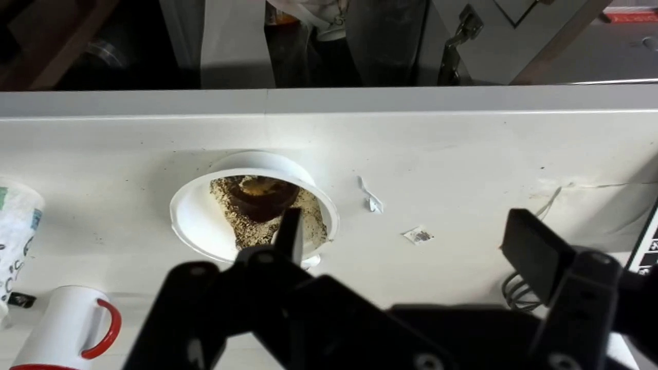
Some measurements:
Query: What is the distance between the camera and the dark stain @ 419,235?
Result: Approximately 47.4cm.
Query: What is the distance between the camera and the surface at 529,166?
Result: Approximately 38.8cm.
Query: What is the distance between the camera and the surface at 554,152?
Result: Approximately 37.4cm.
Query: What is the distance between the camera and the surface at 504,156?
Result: Approximately 37.4cm.
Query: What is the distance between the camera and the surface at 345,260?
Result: Approximately 51.2cm.
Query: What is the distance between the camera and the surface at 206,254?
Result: Approximately 38.2cm.
